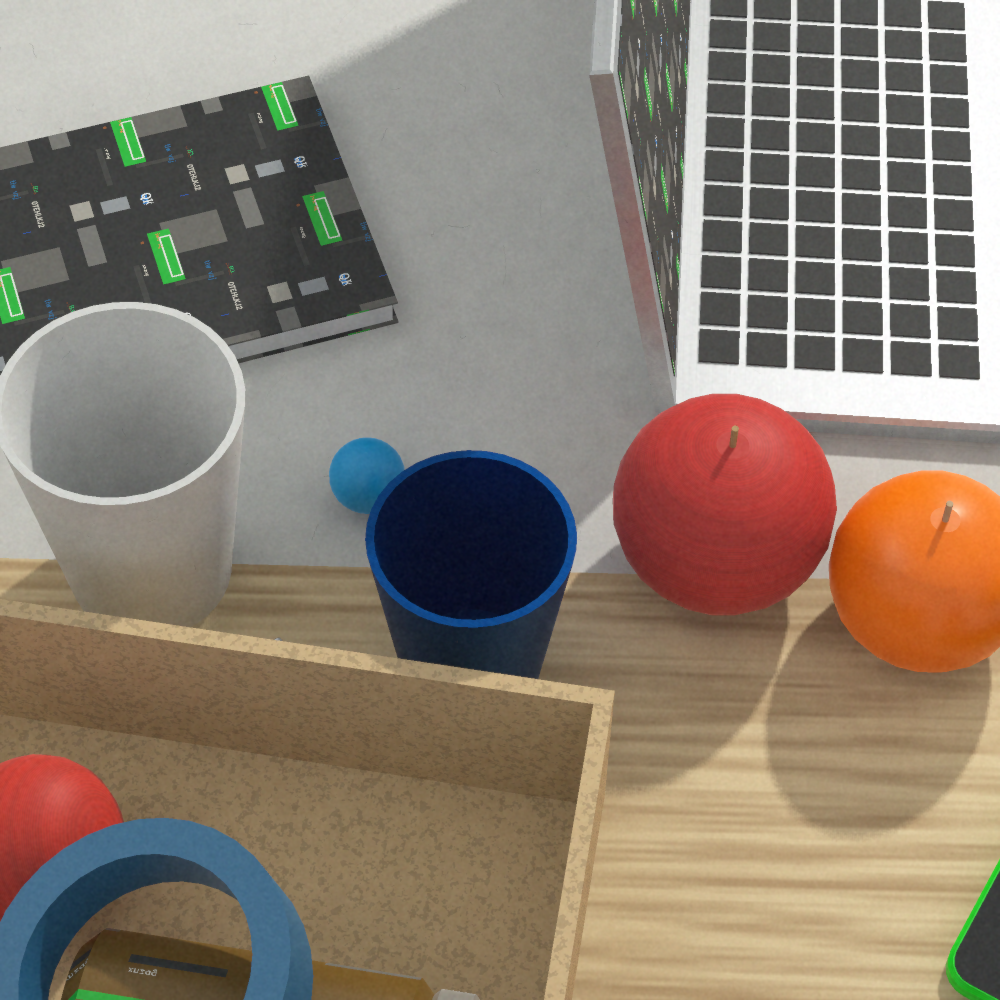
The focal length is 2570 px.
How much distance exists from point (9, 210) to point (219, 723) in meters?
0.265

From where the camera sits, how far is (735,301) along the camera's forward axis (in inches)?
40.70

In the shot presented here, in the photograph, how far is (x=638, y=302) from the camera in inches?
37.49

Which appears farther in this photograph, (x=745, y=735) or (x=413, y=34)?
(x=413, y=34)

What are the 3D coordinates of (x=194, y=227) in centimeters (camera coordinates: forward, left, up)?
(105.2, 12.5, 11.1)

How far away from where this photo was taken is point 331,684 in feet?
2.871

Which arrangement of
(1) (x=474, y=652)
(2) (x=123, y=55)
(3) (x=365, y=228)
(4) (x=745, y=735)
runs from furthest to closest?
1. (2) (x=123, y=55)
2. (3) (x=365, y=228)
3. (4) (x=745, y=735)
4. (1) (x=474, y=652)

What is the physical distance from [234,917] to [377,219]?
321mm

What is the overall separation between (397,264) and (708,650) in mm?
220

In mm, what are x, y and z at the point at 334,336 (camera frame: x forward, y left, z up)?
(1037, 67, 66)

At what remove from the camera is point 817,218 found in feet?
3.473

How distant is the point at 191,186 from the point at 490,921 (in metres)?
0.349

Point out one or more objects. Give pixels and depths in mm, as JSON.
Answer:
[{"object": "ball", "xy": [363, 472], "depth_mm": 968}]

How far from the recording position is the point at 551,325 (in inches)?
41.04

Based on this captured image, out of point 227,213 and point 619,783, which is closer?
point 619,783

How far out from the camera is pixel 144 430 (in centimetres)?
95.4

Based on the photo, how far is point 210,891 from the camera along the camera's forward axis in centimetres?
89.6

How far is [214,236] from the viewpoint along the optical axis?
1.049 meters
